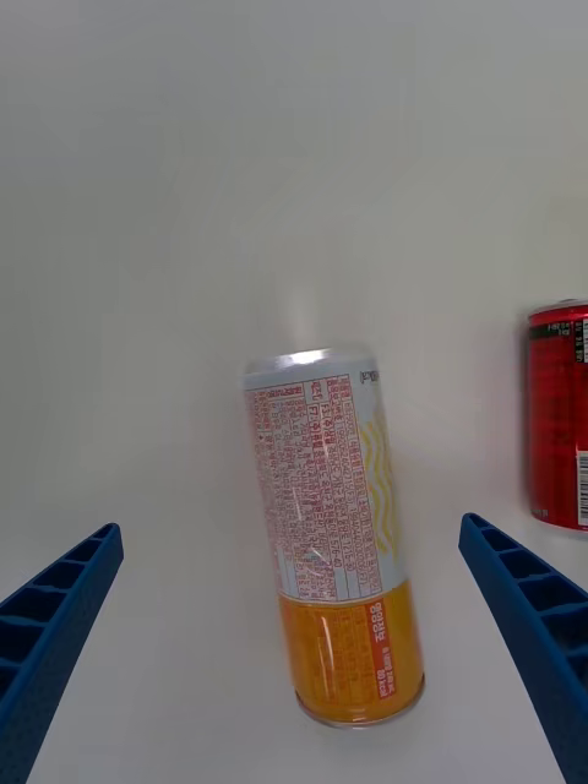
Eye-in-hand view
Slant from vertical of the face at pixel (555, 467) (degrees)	9
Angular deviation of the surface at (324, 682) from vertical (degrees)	46
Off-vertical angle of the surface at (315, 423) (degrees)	69
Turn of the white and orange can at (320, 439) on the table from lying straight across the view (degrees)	81
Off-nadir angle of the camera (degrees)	16
